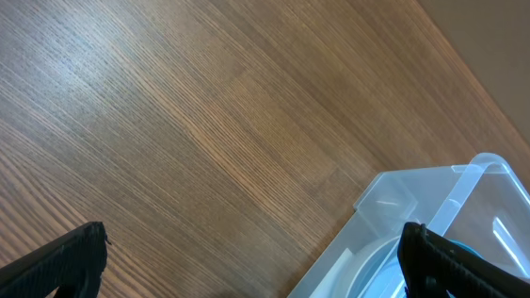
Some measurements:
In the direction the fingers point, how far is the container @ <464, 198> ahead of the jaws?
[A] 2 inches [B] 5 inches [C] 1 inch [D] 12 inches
B
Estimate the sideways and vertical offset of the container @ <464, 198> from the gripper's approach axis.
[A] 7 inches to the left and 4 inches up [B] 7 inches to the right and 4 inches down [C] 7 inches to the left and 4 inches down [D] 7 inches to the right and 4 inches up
B
